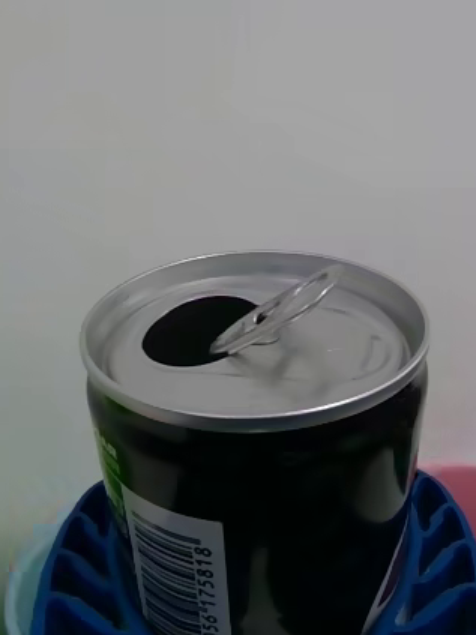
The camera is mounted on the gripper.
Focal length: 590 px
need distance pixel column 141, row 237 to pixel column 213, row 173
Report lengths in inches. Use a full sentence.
The 3D distance between pixel column 141, row 237 and pixel column 213, row 173 comes to 2.3 inches.
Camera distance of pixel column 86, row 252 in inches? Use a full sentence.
The estimated depth of pixel column 86, row 252 from the camera is 13.2 inches.
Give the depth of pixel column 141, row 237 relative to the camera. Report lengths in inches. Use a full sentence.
From the lens, pixel column 141, row 237 is about 13.6 inches away.
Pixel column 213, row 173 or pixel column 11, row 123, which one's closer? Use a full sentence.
Comparing how far pixel column 11, row 123 and pixel column 213, row 173 are from the camera, the nearer is pixel column 11, row 123.
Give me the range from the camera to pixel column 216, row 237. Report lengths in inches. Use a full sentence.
In camera coordinates, pixel column 216, row 237 has a depth of 14.3 inches.
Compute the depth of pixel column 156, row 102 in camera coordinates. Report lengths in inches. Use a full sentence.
The distance between the lens and pixel column 156, row 102 is 12.9 inches.
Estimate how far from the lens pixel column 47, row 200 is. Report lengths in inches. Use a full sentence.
From the viewpoint of this photo, pixel column 47, row 200 is 12.6 inches away.
